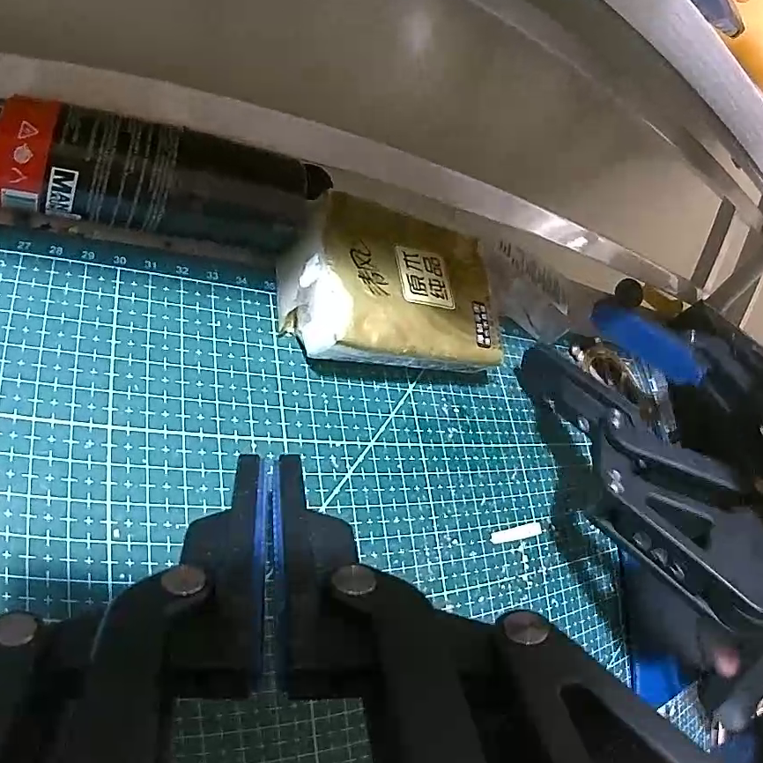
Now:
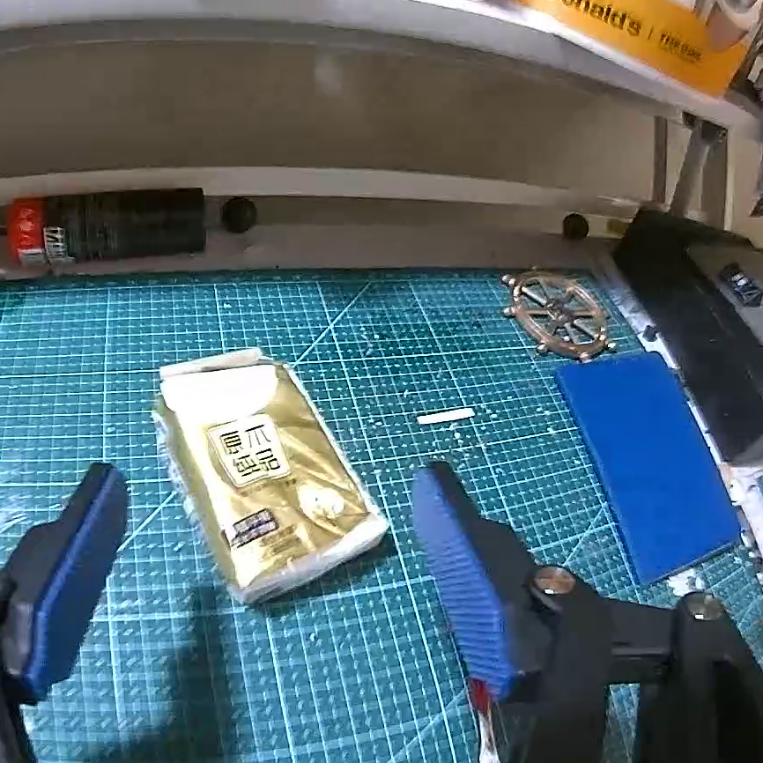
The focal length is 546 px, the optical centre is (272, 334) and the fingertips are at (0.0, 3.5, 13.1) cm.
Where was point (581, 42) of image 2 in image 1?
out of view
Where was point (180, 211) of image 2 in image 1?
[261, 187]
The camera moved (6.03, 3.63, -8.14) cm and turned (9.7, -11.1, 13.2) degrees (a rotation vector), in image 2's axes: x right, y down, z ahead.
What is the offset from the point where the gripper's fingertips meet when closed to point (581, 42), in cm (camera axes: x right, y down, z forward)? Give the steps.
Match in image 1: out of view, so can't triangulate
Depth ≈ 15.9 cm
Right of the camera ≈ 11.6 cm
Down from the camera ≈ -11.0 cm
From the fingertips = (right, down, depth) - fingertips = (11.6, -11.0, 15.9) - (0.0, 3.5, 13.1) = (11.6, -14.5, 2.8) cm
If I closed now, would that point be between the fingertips? no
